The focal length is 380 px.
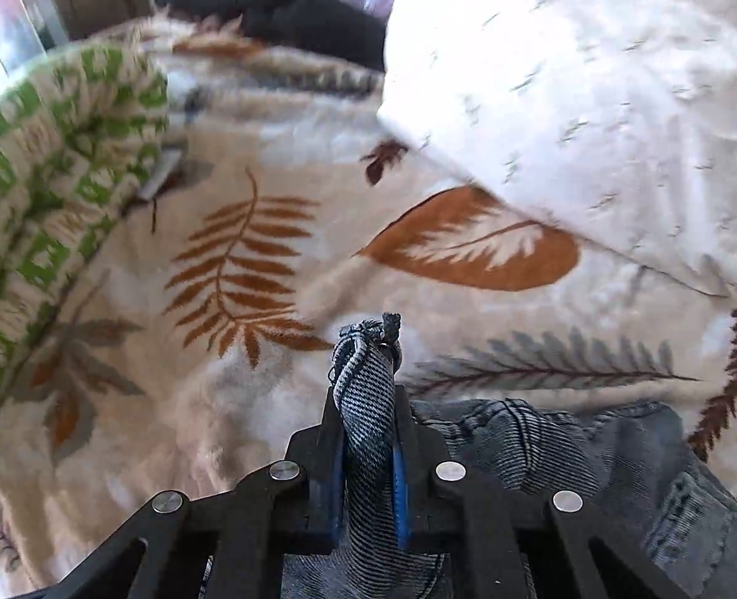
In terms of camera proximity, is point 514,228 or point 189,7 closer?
point 514,228

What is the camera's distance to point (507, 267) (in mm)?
258

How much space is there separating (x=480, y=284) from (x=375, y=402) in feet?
0.58

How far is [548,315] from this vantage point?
0.780 feet

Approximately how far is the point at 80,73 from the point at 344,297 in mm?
269

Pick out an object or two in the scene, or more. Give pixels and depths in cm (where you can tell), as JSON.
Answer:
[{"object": "pillow", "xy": [600, 90], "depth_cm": 19.3}, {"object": "dark garment", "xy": [279, 17], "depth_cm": 32.1}, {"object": "pants", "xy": [583, 479]}, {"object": "leaf-print blanket", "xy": [253, 269], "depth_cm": 25.7}]

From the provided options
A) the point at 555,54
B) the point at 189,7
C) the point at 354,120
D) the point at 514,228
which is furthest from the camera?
the point at 189,7

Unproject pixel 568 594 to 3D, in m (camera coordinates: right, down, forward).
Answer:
(0.034, 0.050, 0.043)

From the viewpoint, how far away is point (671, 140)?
0.599 ft

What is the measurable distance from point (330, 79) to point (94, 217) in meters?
0.26

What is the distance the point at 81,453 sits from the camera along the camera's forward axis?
18.6 centimetres

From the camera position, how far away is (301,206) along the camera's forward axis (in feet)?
0.94

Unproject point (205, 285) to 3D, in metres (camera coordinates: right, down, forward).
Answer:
(-0.115, -0.010, 0.251)

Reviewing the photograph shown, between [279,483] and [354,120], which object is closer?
[279,483]

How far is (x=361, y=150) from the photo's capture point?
31.7 cm

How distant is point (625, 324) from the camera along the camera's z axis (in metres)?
0.23

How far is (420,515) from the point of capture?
0.213 ft

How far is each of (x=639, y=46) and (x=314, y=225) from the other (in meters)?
0.29
